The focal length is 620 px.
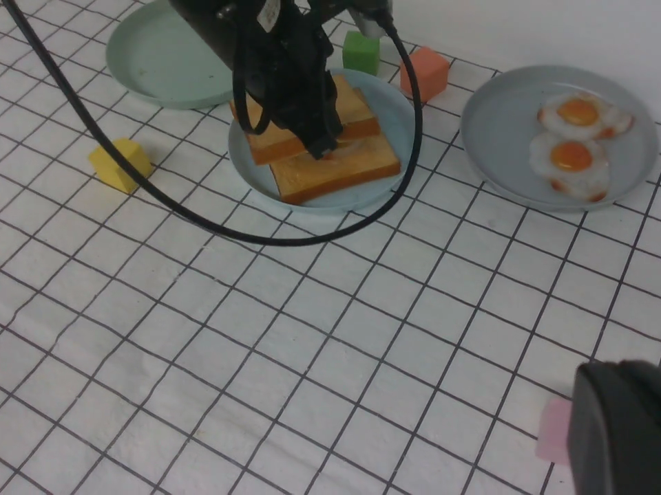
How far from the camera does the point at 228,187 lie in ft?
2.006

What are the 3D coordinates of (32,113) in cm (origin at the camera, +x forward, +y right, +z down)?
(69.3, -31.8, -14.4)

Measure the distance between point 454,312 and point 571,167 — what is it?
0.193 metres

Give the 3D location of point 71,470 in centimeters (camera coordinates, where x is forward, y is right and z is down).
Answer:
(46.8, -18.8, 16.4)

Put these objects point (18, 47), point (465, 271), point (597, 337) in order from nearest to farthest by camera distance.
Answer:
point (597, 337) < point (465, 271) < point (18, 47)

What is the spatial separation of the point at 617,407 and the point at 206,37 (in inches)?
15.90

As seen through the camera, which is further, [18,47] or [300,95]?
[18,47]

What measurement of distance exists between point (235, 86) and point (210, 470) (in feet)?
0.910

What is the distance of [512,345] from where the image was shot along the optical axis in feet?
1.619

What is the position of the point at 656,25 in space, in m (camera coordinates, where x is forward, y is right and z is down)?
(0.567, 0.301, -0.205)

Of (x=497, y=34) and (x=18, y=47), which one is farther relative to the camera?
(x=18, y=47)

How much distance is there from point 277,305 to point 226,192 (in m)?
0.139

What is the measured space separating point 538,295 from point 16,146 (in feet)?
1.766

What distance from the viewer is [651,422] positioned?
88 millimetres

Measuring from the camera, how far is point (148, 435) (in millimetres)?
477

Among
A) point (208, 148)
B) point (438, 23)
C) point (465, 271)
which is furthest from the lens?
point (438, 23)

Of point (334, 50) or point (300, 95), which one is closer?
point (300, 95)

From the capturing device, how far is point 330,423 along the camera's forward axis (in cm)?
47.0

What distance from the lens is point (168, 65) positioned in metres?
0.716

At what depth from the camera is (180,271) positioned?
56.0cm

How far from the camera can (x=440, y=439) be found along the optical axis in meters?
0.456

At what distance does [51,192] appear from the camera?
625mm

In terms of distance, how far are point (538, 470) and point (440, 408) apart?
8.1cm
